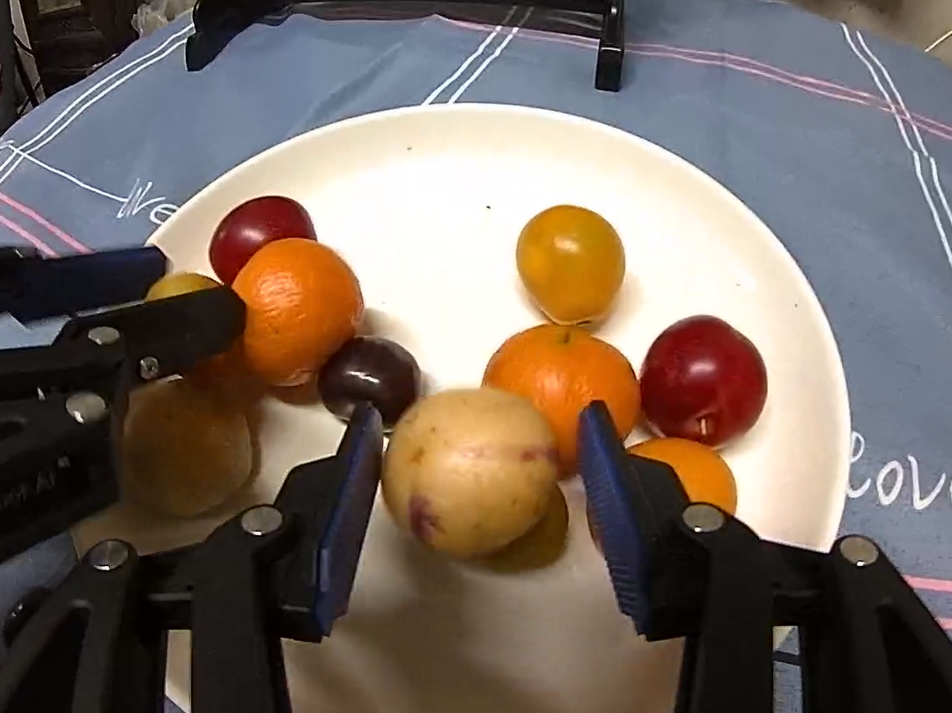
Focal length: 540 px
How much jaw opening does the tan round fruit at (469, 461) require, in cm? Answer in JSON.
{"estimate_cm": 3.5}

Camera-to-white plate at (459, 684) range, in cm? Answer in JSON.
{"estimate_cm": 11.4}

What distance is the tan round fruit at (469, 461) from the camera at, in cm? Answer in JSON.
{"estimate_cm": 9.9}

